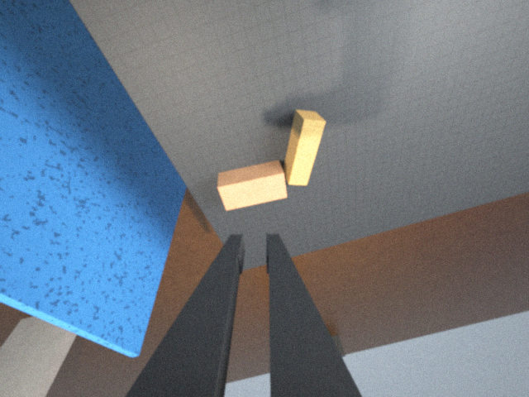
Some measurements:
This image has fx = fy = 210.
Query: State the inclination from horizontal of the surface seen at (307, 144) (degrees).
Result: 0 degrees.
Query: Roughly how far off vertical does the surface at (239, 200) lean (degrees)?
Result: 90 degrees.
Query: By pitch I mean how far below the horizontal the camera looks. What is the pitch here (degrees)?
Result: 51 degrees.
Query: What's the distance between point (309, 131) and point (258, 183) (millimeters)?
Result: 121 millimeters.
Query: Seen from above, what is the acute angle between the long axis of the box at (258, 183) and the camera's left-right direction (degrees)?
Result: 10 degrees.
